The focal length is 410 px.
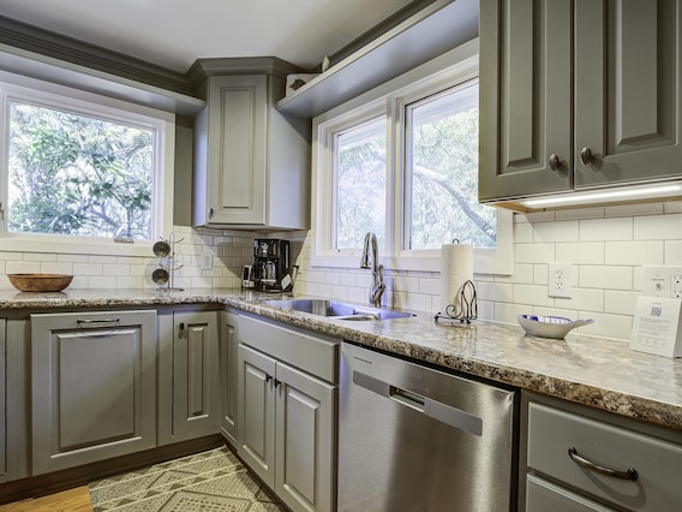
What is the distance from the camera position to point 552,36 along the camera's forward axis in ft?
3.85

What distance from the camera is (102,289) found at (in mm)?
2683

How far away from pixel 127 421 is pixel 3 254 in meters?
1.24

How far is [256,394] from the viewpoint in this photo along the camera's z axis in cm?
202

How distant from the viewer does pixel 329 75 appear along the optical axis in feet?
7.33

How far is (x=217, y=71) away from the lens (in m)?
2.71

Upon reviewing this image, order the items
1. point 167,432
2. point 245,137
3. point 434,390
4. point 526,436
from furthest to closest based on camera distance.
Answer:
point 245,137 > point 167,432 > point 434,390 > point 526,436

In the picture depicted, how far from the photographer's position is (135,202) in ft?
9.38

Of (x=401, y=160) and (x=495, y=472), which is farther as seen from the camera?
(x=401, y=160)

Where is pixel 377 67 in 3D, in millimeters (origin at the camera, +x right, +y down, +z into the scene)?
(190, -971, 2098)

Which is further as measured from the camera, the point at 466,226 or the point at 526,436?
the point at 466,226

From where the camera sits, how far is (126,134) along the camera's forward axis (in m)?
2.85

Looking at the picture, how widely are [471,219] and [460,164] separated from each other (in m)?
0.28

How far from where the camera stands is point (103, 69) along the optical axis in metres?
2.60

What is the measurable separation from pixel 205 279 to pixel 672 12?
2.88 m

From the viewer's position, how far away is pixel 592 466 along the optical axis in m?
0.77

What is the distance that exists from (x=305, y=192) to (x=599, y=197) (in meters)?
1.97

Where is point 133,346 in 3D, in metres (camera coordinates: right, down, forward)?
(-1.12, 0.49, 2.21)

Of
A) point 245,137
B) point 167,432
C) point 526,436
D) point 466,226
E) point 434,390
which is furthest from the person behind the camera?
point 245,137

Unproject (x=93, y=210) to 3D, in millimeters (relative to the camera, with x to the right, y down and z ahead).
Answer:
(-1645, -299, 2711)

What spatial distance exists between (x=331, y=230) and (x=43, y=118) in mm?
1937

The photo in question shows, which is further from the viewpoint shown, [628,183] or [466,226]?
[466,226]

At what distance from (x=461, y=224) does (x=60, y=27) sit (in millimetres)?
2515
